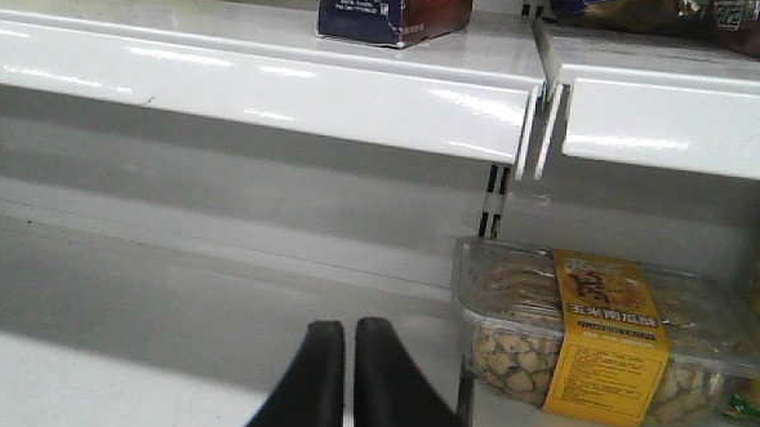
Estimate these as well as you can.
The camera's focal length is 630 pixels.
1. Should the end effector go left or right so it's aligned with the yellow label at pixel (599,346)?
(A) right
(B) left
(A) right
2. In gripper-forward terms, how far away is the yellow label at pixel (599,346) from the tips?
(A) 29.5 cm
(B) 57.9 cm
(A) 29.5 cm
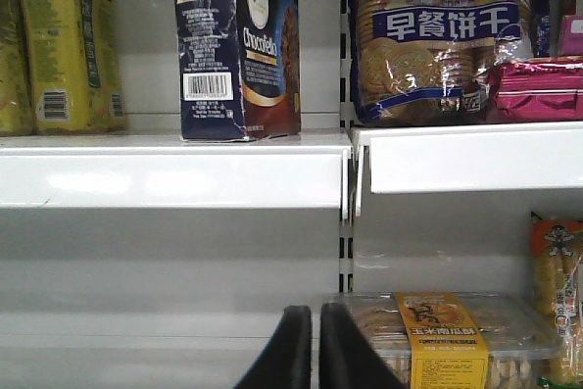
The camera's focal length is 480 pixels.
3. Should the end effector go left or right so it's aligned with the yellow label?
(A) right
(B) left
(A) right
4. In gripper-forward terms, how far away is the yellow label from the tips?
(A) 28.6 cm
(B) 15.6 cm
(A) 28.6 cm
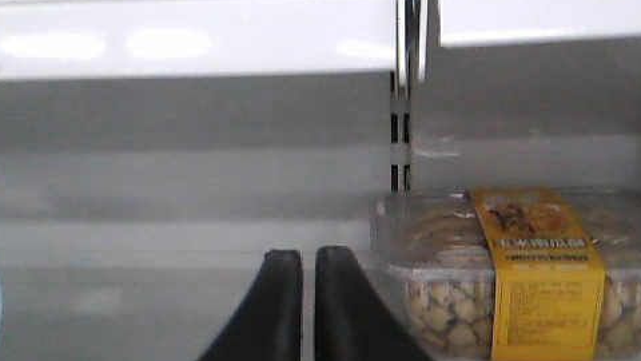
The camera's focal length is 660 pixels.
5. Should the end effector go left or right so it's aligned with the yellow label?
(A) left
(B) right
(B) right
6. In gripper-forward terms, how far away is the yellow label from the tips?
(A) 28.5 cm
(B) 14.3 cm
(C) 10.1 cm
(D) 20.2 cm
(A) 28.5 cm
